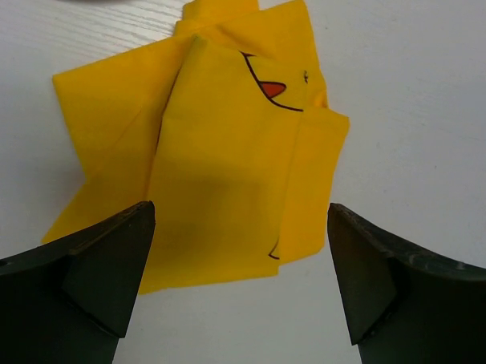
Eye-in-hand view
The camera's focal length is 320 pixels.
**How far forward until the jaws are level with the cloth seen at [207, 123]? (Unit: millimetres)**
Around 71mm forward.

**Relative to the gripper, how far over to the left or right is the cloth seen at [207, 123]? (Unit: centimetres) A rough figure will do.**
I'd say 2cm left.

